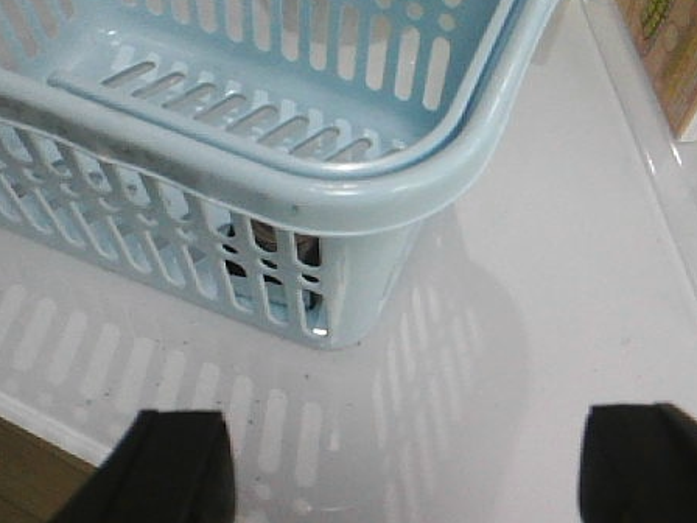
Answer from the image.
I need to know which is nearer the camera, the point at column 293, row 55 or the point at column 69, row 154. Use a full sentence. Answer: Of the point at column 293, row 55 and the point at column 69, row 154, the lower depth value goes to the point at column 69, row 154.
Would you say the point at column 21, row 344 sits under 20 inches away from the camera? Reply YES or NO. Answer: YES
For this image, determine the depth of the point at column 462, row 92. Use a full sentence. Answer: Measured from the camera, the point at column 462, row 92 is 10.3 inches away.
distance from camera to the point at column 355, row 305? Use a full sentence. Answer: The distance from the camera to the point at column 355, row 305 is 14.1 inches.
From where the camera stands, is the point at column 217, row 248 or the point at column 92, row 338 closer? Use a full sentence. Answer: The point at column 217, row 248 and the point at column 92, row 338 differ in depth, and the closer of them is the point at column 217, row 248.
